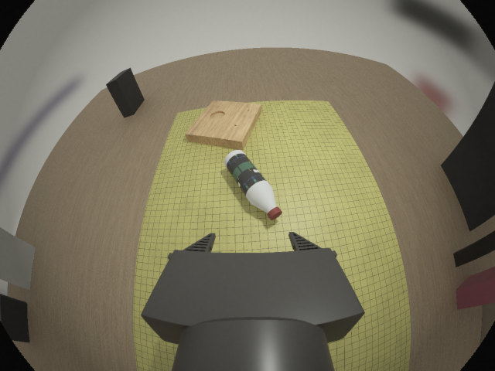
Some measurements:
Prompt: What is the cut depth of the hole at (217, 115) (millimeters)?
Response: 9

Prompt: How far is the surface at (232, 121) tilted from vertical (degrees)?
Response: 90

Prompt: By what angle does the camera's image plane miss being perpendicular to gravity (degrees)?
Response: 33

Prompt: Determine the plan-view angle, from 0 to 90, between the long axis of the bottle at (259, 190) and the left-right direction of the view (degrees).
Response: 60

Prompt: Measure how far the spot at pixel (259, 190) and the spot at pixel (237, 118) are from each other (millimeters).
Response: 299

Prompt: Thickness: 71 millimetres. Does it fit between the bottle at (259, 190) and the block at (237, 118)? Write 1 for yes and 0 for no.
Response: 0

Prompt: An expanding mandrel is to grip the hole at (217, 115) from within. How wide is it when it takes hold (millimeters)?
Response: 52

